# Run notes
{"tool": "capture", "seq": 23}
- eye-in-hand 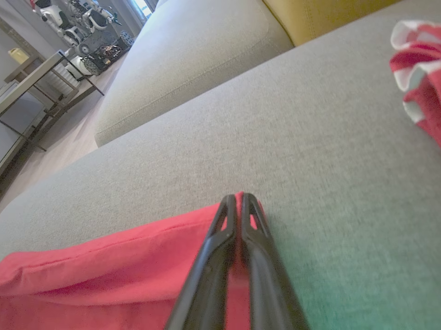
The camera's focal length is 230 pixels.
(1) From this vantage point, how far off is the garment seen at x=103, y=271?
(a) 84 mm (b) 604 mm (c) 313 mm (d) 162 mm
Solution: d
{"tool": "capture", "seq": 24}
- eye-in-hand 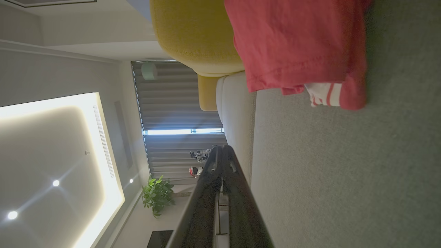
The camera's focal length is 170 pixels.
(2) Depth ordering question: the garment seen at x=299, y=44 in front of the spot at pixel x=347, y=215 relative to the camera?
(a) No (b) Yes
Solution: b
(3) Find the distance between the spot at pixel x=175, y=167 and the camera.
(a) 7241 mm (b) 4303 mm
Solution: b
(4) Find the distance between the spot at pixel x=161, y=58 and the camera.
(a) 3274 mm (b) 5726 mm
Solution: a
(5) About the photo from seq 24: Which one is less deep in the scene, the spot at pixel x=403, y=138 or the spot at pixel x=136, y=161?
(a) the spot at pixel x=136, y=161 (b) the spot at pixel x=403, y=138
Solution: b
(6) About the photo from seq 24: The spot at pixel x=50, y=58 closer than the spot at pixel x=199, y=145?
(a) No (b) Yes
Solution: b
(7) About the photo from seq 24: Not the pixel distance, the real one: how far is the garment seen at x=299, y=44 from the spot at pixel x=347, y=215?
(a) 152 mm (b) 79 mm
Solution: a
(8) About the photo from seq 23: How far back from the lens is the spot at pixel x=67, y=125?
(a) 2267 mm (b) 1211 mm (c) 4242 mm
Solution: a
